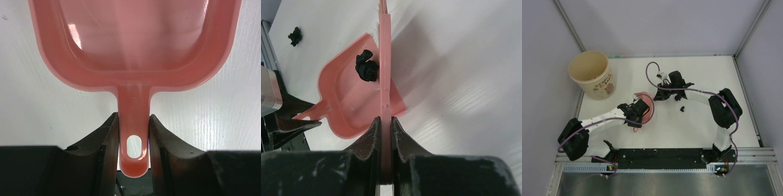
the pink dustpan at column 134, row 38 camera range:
14.0 cm.
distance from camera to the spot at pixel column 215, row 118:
18.3 cm.
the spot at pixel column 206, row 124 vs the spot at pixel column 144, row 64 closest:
The spot at pixel column 144, row 64.
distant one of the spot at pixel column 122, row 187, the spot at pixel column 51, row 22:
The spot at pixel column 122, row 187.
